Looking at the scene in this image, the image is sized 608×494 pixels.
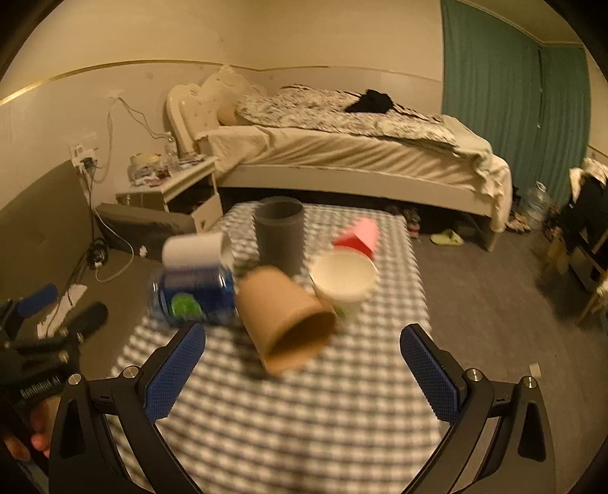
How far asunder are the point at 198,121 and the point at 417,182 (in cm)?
139.6

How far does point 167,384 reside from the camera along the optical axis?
2.61 inches

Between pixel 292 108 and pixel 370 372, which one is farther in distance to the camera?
pixel 292 108

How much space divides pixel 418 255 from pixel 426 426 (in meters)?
1.170

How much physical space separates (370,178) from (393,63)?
1877 mm

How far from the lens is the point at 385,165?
1117 mm

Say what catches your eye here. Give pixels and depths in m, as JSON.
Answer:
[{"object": "blue bottle", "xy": [192, 295], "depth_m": 0.247}, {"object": "checked table", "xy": [304, 410], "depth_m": 0.196}, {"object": "brown paper cup", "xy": [289, 319], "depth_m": 0.189}, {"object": "grey cup", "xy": [279, 232], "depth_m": 0.294}, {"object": "pink box", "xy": [359, 236], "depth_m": 0.322}, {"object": "white paper cup", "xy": [344, 281], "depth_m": 0.245}]

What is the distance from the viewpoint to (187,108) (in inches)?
44.71

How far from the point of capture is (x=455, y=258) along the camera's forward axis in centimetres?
118.0

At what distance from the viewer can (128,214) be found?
2.271 ft

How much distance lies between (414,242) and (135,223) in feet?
4.641

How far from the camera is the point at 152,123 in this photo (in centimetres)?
101.6

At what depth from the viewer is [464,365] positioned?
0.667 meters

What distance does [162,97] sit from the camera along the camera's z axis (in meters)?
1.008

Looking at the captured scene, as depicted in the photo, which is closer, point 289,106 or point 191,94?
point 191,94

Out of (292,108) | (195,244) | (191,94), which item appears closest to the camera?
(195,244)

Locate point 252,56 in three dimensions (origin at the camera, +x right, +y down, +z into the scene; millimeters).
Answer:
(-568, -2217, 1861)

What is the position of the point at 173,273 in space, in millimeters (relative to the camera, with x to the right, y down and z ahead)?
(-160, 23, 257)
